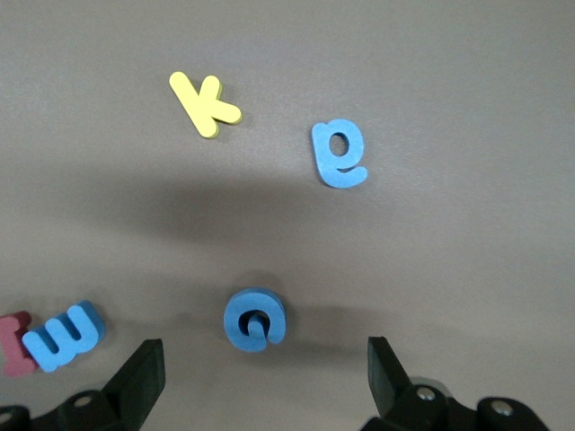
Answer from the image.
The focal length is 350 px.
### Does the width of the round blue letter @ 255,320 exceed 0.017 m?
Yes

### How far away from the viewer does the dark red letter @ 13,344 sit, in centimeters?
17.7 cm

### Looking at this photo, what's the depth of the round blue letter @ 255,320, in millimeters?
178 mm

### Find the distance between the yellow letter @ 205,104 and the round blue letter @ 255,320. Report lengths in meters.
0.109 m

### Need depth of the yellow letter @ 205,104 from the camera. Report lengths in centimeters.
16.3 cm

